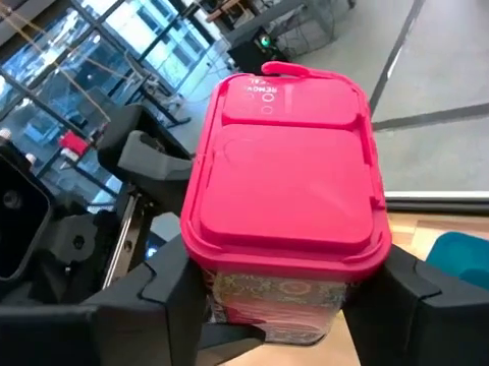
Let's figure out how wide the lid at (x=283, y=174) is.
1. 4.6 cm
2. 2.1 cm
1
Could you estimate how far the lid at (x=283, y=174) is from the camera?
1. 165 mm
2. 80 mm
2
